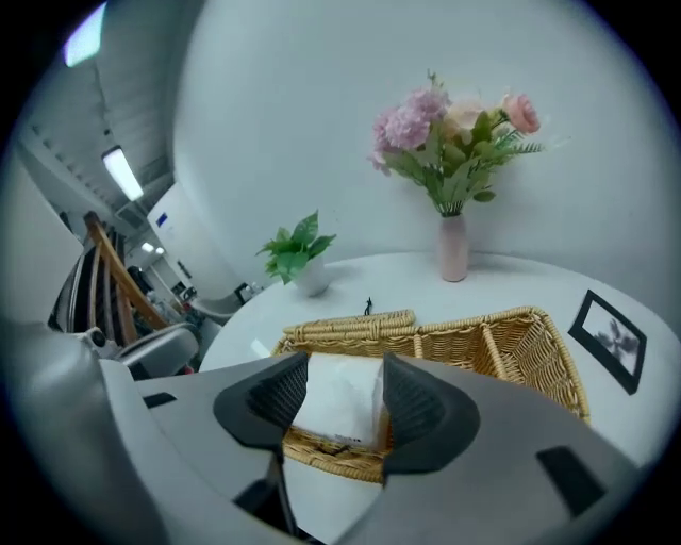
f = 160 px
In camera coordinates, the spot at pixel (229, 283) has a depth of 233.6 cm.
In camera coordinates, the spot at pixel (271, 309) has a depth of 47.0 cm.
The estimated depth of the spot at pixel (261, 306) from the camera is 51.6 cm.
